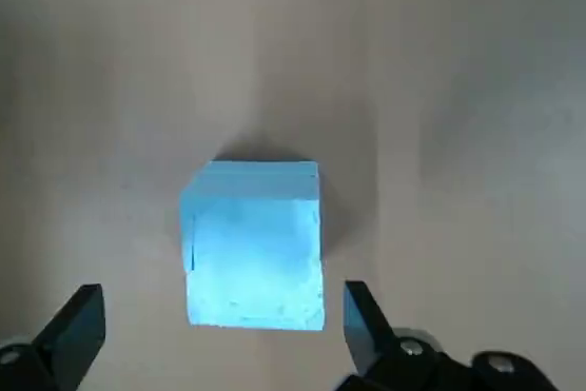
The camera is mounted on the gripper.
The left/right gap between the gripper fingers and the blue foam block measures 0.4 inches to the right.
